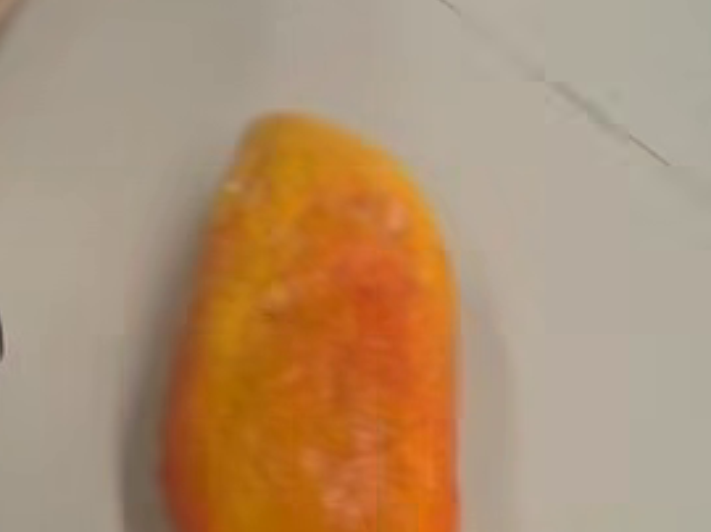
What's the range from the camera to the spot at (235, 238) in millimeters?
202 mm
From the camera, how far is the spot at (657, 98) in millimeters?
313 mm
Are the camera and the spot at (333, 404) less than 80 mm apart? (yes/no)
no
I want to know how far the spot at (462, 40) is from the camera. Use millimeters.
309 mm
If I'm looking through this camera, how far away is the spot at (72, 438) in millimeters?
203 mm
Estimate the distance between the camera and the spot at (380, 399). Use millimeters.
179 mm
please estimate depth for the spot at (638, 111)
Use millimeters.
306 mm
